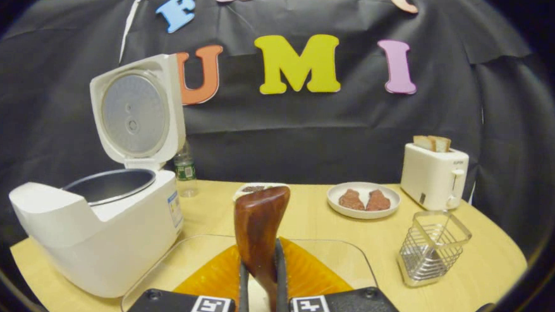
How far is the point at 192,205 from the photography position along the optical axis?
0.528 m

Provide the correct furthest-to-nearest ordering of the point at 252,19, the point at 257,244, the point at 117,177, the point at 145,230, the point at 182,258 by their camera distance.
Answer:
the point at 252,19, the point at 117,177, the point at 182,258, the point at 145,230, the point at 257,244

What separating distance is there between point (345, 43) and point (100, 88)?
36.29 inches

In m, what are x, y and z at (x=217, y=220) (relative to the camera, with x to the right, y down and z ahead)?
(-0.141, 0.176, 0.447)

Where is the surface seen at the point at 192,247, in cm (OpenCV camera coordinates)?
(-15.8, 19.8, 32.2)

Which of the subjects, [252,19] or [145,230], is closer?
[145,230]

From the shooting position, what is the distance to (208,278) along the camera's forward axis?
80 millimetres

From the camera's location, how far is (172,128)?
0.330 m

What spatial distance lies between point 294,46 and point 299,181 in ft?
2.230

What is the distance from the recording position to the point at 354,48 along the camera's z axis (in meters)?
0.746

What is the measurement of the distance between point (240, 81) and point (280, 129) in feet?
0.968

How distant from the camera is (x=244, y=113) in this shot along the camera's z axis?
838 millimetres

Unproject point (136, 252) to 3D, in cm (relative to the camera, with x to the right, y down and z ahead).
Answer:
(-18.5, 14.6, 19.2)

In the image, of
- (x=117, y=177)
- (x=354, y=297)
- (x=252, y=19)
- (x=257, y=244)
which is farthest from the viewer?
(x=252, y=19)

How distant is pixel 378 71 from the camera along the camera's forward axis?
2.522 feet

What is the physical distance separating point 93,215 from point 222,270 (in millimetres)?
163

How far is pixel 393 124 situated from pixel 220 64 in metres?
0.838

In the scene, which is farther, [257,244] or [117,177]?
[117,177]

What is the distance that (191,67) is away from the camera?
79.4 centimetres

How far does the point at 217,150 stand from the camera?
2.847ft

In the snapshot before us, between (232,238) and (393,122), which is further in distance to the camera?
(393,122)

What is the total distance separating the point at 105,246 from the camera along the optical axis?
0.457 ft

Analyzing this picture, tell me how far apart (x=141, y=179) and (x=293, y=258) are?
35.6 cm
